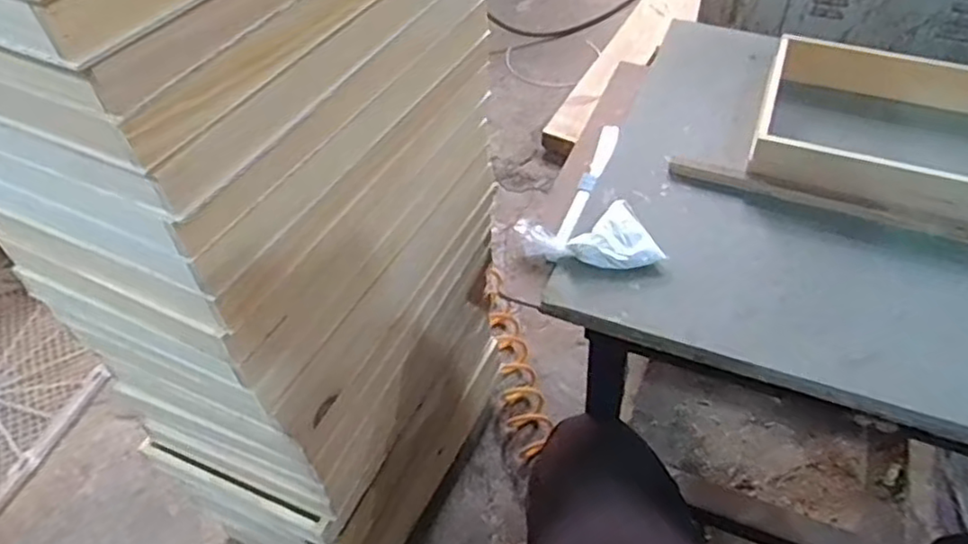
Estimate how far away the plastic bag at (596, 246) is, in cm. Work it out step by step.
Edges: (524, 255), (647, 230)
Physical span ≈ 13.6 cm
Span in the image = √((647 − 524)² + (255 − 230)²) = 126 px
Focal length ≈ 680 px
Depth = focal length × physical span ÷ span in the image = 680 × 13.6 ÷ 126 = 73.4 cm
